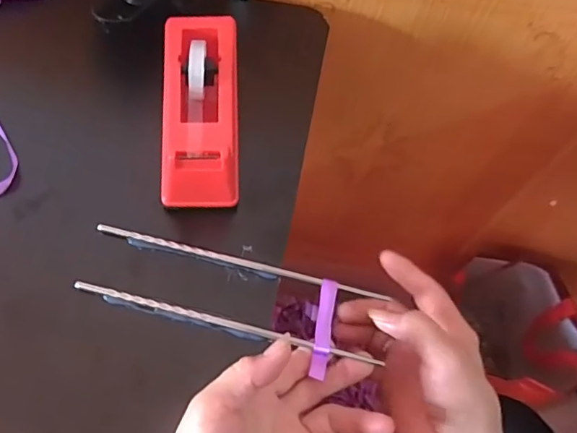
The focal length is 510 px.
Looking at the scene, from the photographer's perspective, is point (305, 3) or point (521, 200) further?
point (521, 200)

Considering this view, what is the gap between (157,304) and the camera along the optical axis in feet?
1.18

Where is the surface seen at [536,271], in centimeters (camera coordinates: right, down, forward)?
(41.9, 9.4, 99.2)

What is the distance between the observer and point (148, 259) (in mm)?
382

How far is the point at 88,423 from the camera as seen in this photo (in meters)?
0.34

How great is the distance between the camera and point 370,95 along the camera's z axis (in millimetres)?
686

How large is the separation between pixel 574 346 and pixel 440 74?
57.2 cm

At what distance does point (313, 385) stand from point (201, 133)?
0.622ft

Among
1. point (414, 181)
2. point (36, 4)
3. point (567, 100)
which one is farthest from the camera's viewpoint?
point (414, 181)

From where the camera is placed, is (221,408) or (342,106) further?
(342,106)

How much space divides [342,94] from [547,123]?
253mm

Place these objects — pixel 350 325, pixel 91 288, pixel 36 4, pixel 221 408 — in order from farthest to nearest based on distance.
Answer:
pixel 36 4, pixel 350 325, pixel 91 288, pixel 221 408

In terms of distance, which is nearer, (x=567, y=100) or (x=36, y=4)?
(x=36, y=4)

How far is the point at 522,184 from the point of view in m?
0.83

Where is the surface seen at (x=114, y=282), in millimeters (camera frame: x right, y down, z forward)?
(-130, 49, 361)

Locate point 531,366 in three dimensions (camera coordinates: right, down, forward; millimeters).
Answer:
(420, 266, 1024)

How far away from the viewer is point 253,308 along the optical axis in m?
0.37

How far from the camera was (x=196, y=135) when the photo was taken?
35.9 cm

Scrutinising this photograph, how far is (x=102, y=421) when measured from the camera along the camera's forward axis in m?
0.34

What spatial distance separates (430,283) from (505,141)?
40.8 centimetres

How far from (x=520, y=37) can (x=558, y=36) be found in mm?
33

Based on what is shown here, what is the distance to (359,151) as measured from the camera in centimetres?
77.9

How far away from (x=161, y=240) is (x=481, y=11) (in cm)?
40.6
